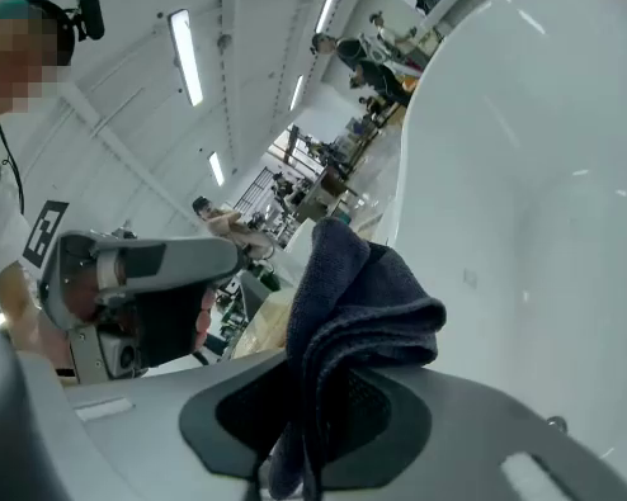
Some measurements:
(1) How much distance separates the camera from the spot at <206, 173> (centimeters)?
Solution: 366.5
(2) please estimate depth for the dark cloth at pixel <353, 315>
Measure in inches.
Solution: 3.5
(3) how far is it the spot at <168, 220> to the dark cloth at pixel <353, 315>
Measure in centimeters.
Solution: 436.6
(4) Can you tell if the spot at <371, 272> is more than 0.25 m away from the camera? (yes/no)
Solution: No
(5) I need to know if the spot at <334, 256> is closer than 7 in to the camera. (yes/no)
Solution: Yes
